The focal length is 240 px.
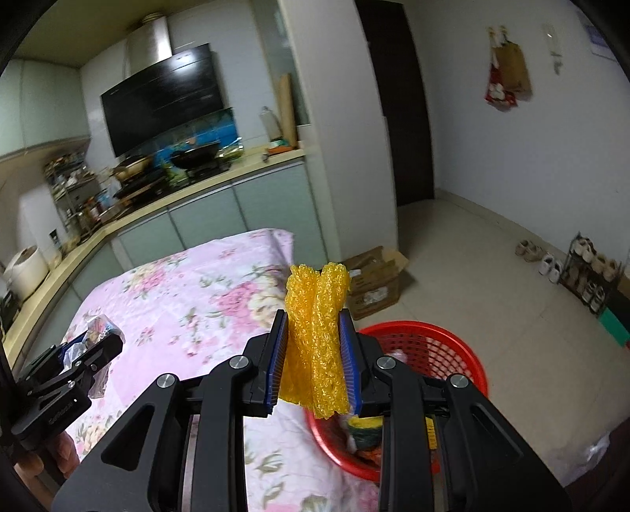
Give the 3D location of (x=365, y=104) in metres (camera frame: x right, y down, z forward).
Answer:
(0.214, -0.629, 0.823)

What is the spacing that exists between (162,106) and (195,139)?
39.9 cm

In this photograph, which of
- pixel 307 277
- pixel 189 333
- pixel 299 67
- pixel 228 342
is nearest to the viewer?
pixel 307 277

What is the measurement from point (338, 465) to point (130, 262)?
4.682ft

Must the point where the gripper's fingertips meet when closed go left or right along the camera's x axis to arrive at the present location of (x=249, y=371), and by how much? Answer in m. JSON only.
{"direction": "left", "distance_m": 0.022}

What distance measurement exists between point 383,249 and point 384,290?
0.21 meters

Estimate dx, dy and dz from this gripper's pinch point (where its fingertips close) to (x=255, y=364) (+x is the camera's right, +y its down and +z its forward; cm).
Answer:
(-2.1, 0.0, -5.3)

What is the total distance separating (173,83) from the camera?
103.6cm

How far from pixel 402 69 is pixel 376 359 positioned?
7.511 feet

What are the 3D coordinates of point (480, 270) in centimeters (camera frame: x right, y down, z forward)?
(100.2, 6.9, 119.4)

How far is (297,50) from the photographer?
2.148 feet

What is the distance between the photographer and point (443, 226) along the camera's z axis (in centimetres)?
168.2

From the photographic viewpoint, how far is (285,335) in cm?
10.2

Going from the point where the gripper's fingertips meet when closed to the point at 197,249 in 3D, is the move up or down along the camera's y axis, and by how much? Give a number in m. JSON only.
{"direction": "up", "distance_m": 0.063}

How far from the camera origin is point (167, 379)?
0.06 metres

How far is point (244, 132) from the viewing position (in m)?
1.45

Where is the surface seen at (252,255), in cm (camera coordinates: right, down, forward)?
(-12.8, -0.7, 50.6)

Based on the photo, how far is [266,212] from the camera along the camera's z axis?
47.95 inches

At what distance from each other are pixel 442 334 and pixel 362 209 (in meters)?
0.86

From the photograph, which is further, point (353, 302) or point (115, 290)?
point (353, 302)

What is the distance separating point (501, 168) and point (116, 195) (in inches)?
101.40

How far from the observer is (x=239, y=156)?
1.49 m

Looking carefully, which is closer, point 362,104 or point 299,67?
point 299,67

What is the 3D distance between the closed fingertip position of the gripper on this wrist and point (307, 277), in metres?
0.03

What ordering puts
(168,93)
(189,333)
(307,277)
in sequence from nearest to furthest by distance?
(307,277)
(189,333)
(168,93)

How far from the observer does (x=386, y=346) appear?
30.9cm

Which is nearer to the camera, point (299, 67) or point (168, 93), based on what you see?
point (299, 67)
